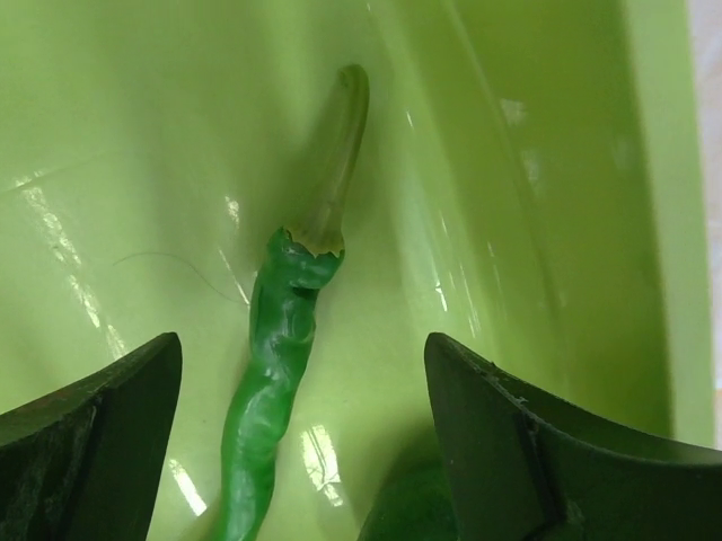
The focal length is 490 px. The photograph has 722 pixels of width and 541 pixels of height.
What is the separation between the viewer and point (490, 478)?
0.316ft

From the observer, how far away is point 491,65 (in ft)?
0.47

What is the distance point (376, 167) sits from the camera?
153 mm

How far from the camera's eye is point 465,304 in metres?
0.18

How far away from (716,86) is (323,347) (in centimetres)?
14.9

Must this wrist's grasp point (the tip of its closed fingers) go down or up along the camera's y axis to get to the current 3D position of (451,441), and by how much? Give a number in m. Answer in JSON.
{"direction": "down", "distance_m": 0.020}

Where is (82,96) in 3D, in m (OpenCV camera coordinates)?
(-0.081, -0.051, 0.135)

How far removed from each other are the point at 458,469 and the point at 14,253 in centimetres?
15.3

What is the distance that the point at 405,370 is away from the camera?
0.19m

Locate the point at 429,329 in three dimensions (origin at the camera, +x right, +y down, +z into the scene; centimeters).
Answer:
(2.4, 2.2, 18.0)

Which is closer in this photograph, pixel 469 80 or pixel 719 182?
pixel 469 80

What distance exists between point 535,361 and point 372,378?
2.43 inches

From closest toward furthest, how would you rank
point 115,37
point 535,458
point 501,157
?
point 535,458 < point 115,37 < point 501,157

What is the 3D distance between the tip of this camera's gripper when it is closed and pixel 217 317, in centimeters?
4.1

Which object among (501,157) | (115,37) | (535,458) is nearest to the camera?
(535,458)

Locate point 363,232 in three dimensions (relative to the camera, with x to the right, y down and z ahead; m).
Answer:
(0.000, -0.012, 0.162)

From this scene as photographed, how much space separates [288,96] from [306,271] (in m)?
0.05

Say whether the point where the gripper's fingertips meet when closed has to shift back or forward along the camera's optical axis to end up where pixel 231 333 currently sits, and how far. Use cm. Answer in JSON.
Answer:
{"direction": "forward", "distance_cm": 2.6}

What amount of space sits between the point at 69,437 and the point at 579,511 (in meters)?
0.08

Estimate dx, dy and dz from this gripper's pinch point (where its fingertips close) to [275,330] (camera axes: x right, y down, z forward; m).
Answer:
(-0.008, -0.003, 0.000)

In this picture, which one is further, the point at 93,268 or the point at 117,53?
the point at 93,268

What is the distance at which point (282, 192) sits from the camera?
0.502 ft

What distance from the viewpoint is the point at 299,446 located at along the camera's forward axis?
200 millimetres

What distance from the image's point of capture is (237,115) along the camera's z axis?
0.467 ft

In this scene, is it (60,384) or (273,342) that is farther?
(60,384)

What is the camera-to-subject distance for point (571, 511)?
0.07 m

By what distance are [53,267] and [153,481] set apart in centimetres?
8.6
